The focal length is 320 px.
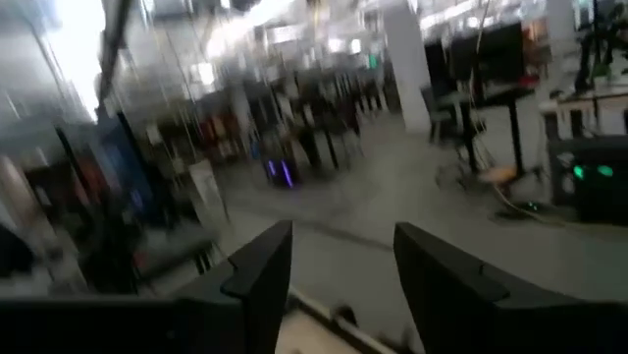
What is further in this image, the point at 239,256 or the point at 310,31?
the point at 310,31

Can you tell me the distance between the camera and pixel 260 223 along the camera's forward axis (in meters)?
4.283

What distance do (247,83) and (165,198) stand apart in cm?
486.4

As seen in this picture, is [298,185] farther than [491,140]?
Yes

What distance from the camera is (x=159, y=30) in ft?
15.571

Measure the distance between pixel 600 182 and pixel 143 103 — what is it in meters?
5.667

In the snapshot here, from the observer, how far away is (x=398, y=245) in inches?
3.88

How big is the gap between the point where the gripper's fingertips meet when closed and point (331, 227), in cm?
350.3

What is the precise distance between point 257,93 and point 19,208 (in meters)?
3.785

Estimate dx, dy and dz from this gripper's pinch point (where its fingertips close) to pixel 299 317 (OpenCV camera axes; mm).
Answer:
(-52, 364, 773)

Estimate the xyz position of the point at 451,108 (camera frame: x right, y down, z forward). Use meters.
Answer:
(1.596, -0.819, 3.686)

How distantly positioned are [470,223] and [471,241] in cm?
31.9

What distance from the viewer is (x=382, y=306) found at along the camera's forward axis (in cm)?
213.8

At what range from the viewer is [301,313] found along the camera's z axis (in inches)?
35.16

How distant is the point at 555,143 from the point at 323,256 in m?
2.207

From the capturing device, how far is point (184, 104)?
530.0cm

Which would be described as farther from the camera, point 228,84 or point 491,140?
point 228,84

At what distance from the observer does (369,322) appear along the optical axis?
2.031 meters

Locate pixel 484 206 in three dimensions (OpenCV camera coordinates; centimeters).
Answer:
(166.2, 26.2, 310.3)

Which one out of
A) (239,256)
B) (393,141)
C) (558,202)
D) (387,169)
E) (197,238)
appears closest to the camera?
(239,256)

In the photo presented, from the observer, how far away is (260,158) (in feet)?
19.410

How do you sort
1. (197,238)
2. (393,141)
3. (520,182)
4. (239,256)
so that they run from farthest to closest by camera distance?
(393,141), (520,182), (197,238), (239,256)

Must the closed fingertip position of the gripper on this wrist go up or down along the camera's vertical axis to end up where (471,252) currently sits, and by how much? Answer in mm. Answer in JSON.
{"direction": "down", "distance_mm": 546}

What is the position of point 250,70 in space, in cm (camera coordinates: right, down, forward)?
(-109.7, -186.4, 544.6)

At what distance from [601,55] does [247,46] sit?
459.4cm

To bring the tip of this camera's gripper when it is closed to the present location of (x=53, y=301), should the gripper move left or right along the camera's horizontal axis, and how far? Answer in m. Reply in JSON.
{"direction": "left", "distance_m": 0.040}

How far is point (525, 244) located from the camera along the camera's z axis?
2.372m
